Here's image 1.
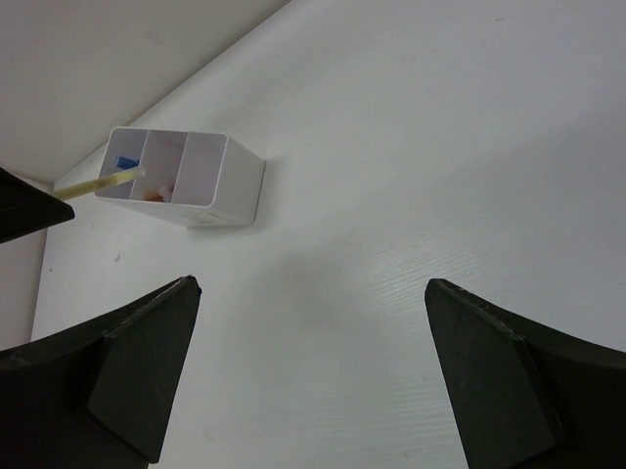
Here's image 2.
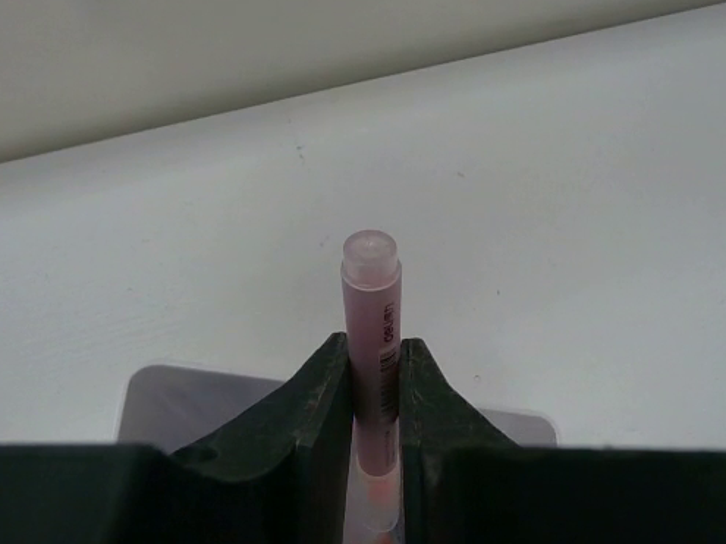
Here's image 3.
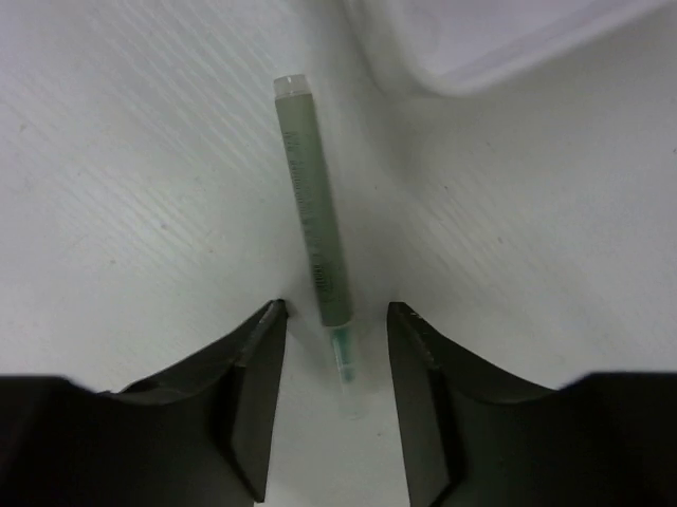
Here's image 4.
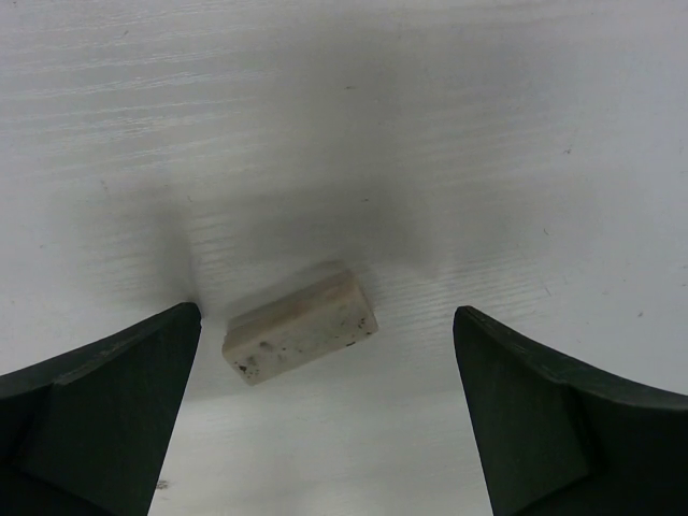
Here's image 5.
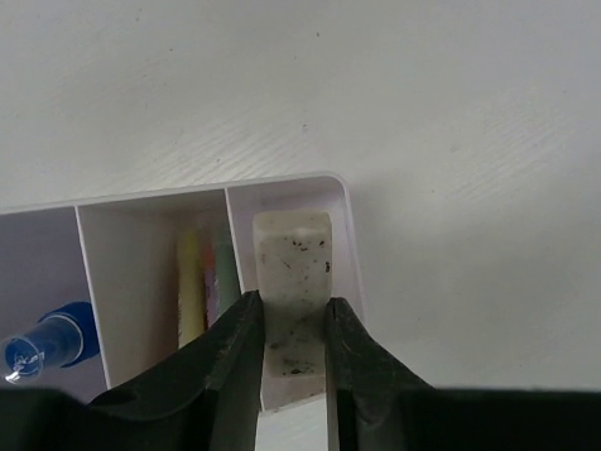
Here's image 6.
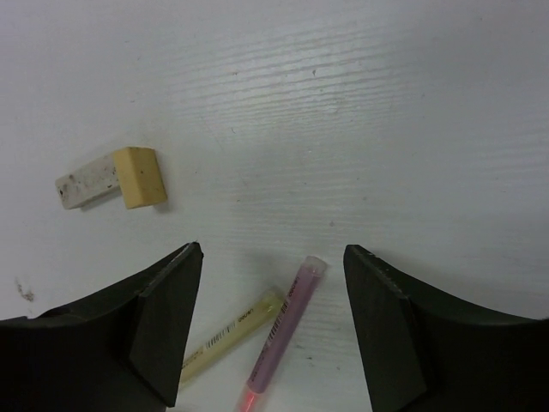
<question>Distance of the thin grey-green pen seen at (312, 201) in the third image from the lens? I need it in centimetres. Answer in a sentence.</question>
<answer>Along the camera's viewing axis, the thin grey-green pen seen at (312, 201) in the third image is 13.7cm out.</answer>
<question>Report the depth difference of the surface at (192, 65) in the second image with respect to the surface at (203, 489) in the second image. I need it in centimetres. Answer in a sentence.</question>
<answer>Subtracting the depth of the surface at (203, 489) in the second image from that of the surface at (192, 65) in the second image gives 30.3cm.</answer>
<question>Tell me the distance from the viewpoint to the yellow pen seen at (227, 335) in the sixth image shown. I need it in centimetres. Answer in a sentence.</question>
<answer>The yellow pen seen at (227, 335) in the sixth image shown appears at a camera distance of 18.7cm.</answer>
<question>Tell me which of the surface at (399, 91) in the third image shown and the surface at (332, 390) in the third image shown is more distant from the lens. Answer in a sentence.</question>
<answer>Ranking the surface at (399, 91) in the third image shown and the surface at (332, 390) in the third image shown by depth, the farther comes out as the surface at (332, 390) in the third image shown.</answer>
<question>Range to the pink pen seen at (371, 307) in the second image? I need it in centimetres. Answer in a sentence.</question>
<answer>The depth of the pink pen seen at (371, 307) in the second image is 11.2cm.</answer>
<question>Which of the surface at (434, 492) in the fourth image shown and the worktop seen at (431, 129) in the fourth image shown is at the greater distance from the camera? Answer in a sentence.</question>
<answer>Of the surface at (434, 492) in the fourth image shown and the worktop seen at (431, 129) in the fourth image shown, the one sitting further away is the surface at (434, 492) in the fourth image shown.</answer>
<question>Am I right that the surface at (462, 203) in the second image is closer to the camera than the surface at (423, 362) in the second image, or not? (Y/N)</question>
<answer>N.</answer>
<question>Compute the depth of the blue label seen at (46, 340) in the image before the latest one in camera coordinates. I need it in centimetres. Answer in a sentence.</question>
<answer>The depth at the blue label seen at (46, 340) in the image before the latest one is 16.7cm.</answer>
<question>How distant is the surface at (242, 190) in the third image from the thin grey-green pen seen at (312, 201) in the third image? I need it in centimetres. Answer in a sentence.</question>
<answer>A straight line from the thin grey-green pen seen at (312, 201) in the third image to the surface at (242, 190) in the third image would be 2.4cm long.</answer>
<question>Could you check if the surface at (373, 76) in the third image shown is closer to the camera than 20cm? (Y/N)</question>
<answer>Y.</answer>
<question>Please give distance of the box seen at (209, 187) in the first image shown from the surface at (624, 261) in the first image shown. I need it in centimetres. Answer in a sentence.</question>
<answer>The distance separating the box seen at (209, 187) in the first image shown and the surface at (624, 261) in the first image shown is roughly 41.1cm.</answer>
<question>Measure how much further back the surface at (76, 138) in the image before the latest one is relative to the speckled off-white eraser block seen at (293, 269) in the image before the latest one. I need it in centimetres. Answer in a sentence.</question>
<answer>The front-to-back separation from the speckled off-white eraser block seen at (293, 269) in the image before the latest one back to the surface at (76, 138) in the image before the latest one is 15.7cm.</answer>
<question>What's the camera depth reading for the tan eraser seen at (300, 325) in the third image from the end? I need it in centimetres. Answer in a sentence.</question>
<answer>From the lens, the tan eraser seen at (300, 325) in the third image from the end is about 14.5cm away.</answer>
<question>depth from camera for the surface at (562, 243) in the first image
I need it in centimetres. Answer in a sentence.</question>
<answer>The depth of the surface at (562, 243) in the first image is 28.9cm.</answer>
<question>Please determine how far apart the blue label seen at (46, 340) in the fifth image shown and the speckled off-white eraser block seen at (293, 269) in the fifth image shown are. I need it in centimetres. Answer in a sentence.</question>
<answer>A straight line from the blue label seen at (46, 340) in the fifth image shown to the speckled off-white eraser block seen at (293, 269) in the fifth image shown would be 9.4cm long.</answer>
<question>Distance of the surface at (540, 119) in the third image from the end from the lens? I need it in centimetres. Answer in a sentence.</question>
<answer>In camera coordinates, the surface at (540, 119) in the third image from the end has a depth of 12.9cm.</answer>
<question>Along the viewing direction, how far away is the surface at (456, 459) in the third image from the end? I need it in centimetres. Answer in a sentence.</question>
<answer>The distance between the lens and the surface at (456, 459) in the third image from the end is 21.9cm.</answer>
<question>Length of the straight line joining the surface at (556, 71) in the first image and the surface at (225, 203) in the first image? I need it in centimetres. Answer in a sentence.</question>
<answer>In the real scene, the surface at (556, 71) in the first image and the surface at (225, 203) in the first image are separated by 34.7cm, point to point.</answer>
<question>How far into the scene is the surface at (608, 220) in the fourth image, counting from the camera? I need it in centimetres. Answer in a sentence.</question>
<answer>Seen from the camera, the surface at (608, 220) in the fourth image lies at a depth of 15.2cm.</answer>
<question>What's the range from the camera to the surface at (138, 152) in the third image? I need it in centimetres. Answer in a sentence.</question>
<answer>Relative to the camera, the surface at (138, 152) in the third image sits at a depth of 13.5cm.</answer>
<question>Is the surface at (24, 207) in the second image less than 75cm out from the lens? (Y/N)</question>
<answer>Y.</answer>
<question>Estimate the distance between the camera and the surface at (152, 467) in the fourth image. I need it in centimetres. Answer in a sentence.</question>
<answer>The surface at (152, 467) in the fourth image sits 11.4cm from the camera.</answer>
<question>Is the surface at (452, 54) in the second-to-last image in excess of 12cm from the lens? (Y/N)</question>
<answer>Y.</answer>
